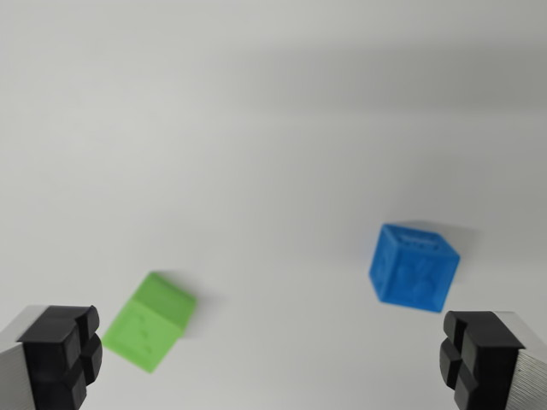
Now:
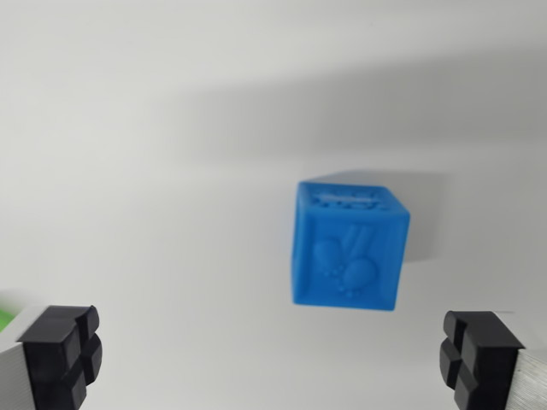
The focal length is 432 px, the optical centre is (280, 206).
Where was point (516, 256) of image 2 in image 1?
[516, 288]
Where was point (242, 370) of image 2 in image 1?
[322, 343]
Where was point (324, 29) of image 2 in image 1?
[416, 133]
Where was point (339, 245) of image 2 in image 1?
[414, 270]
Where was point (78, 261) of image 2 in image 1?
[229, 257]
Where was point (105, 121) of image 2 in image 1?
[267, 172]
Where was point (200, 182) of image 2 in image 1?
[319, 216]
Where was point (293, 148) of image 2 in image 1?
[383, 202]
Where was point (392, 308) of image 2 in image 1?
[440, 312]
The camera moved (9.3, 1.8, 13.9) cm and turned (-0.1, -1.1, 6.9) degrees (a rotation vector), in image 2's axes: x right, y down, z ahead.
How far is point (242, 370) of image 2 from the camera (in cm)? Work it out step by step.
Same point in image 1: (322, 343)
Lens distortion: small
Without the rotation = (322, 343) rotated by (0.1, 1.1, -6.9) degrees = (347, 336)
Parallax in x = 347 - 242 = 105 px
Pixels from centre = 347 - 280 = 67 px
Depth = (focal length × move right - pixels from centre × move ahead) / parallax = (432 × 9.3 - 67 × 13.9) / 105 = (4017.6 - 931.3) / 105 = 3086.3 / 105 = 29.4 cm
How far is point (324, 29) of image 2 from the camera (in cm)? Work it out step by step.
Same point in image 1: (416, 133)
Lens distortion: small
Without the rotation = (416, 133) rotated by (0.1, 1.1, -6.9) degrees = (415, 115)
Parallax in x = 415 - 324 = 91 px
Pixels from centre = 415 - 280 = 135 px
Depth = (focal length × move right - pixels from centre × move ahead) / parallax = (432 × 9.3 - 135 × 13.9) / 91 = (4017.6 - 1876.5) / 91 = 2141.1 / 91 = 23.5 cm
